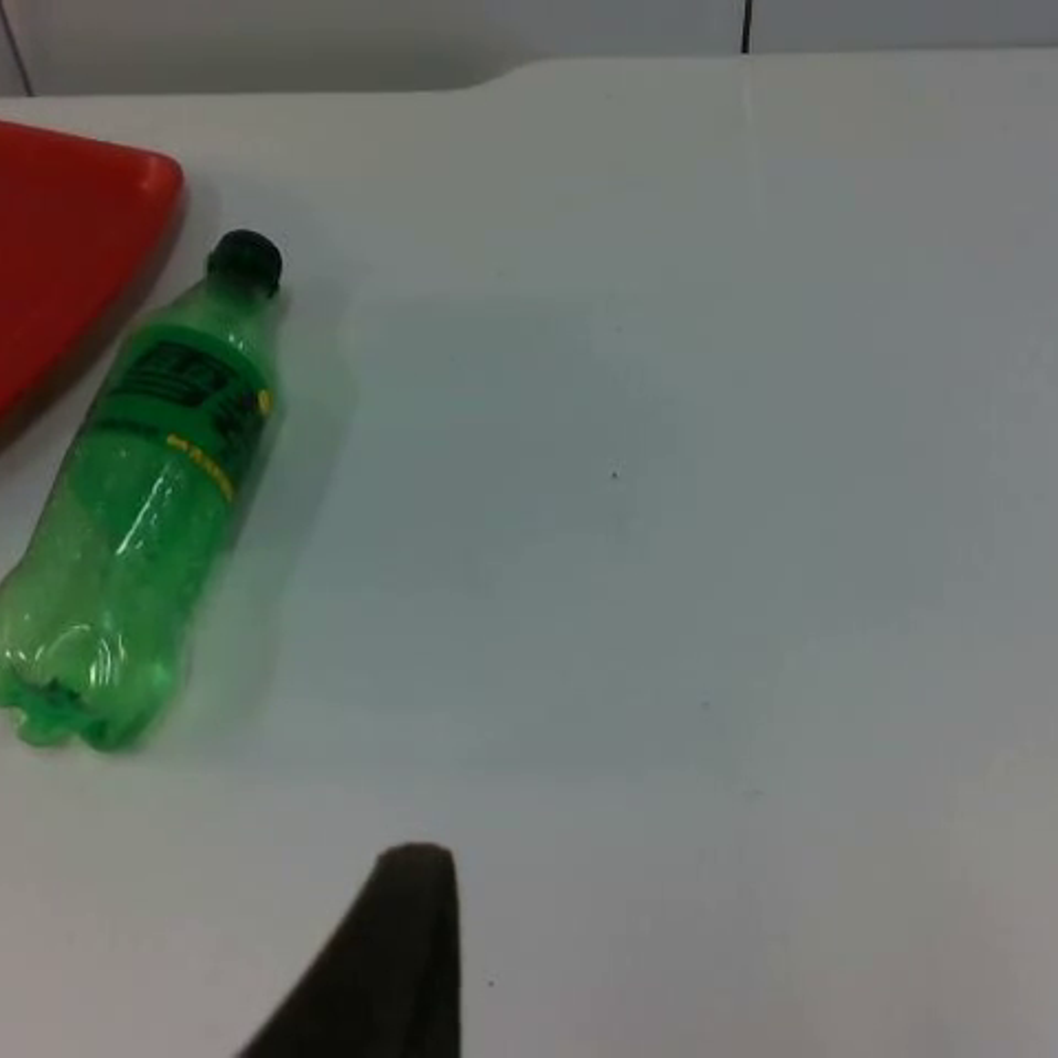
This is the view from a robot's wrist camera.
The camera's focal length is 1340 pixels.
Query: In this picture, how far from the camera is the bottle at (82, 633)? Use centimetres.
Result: 44.0
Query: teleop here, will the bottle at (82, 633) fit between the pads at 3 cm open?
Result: nope
